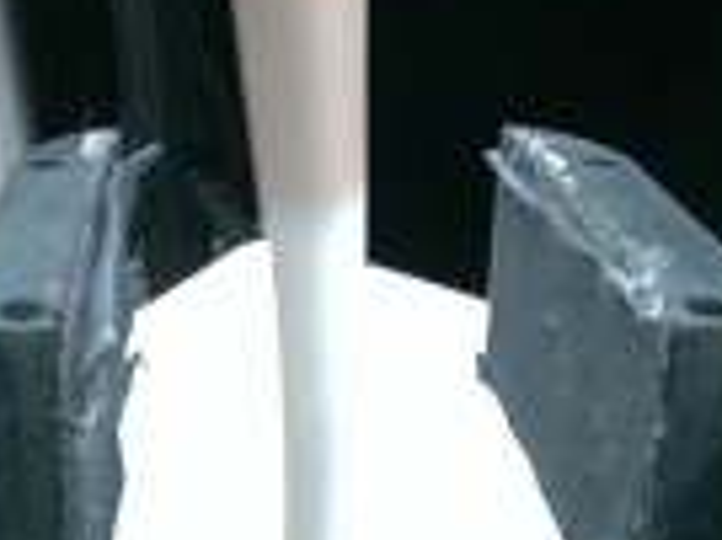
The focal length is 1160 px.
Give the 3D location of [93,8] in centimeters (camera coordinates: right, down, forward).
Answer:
(-33.9, -33.1, 141.6)

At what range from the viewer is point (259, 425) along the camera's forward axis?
580mm

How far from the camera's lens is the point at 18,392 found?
0.243 ft

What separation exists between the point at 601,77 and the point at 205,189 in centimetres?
55.0

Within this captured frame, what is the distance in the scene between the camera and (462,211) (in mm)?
1421

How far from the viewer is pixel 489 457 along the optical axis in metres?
0.56

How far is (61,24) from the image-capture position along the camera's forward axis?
1.41 meters

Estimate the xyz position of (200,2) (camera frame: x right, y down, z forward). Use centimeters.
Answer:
(-20.2, -33.6, 142.2)

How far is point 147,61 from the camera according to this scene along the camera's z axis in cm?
140.5

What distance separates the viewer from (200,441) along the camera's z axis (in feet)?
1.86

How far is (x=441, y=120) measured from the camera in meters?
1.38

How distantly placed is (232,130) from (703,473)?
1.49 m

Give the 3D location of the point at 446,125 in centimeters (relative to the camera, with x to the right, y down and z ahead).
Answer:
(9.7, -17.1, 137.3)

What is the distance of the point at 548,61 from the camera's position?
126.8 centimetres
